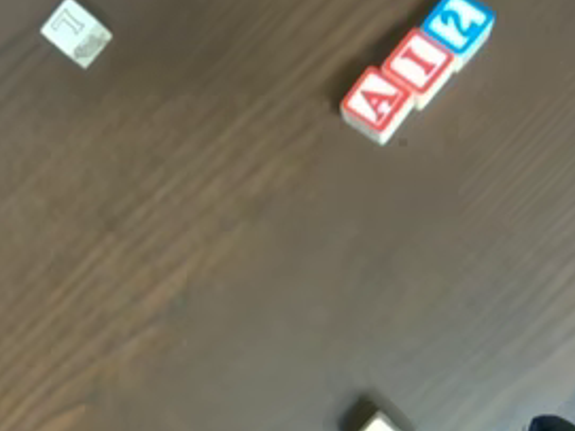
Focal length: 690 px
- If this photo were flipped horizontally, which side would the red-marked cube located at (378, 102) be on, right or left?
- left
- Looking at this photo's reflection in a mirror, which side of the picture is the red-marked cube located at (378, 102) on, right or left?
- left
